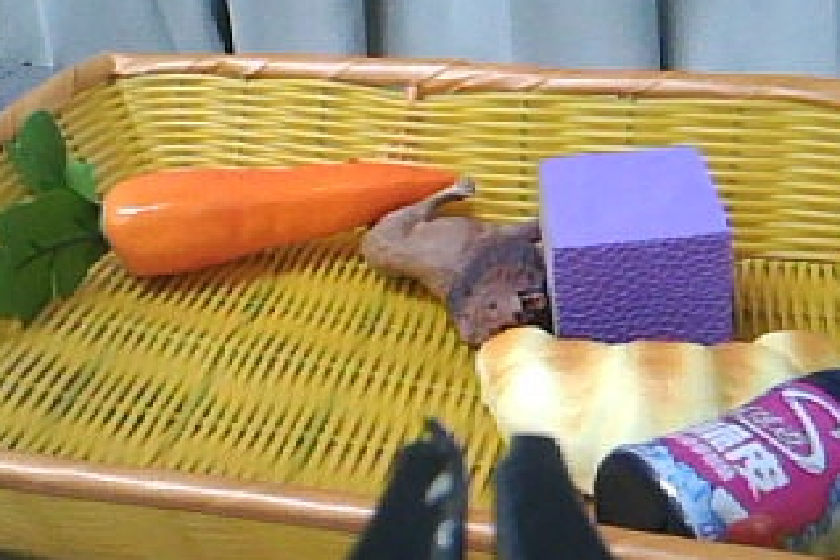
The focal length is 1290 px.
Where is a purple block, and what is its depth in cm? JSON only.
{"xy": [632, 220], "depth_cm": 42.7}
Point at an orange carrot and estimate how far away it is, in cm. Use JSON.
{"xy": [199, 217], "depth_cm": 49.7}
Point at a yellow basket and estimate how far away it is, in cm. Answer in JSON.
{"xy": [186, 431], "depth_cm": 42.7}
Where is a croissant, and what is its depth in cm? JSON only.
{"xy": [598, 397], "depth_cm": 38.0}
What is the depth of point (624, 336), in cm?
43.6
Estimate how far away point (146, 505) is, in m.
0.302
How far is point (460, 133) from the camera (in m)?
0.541
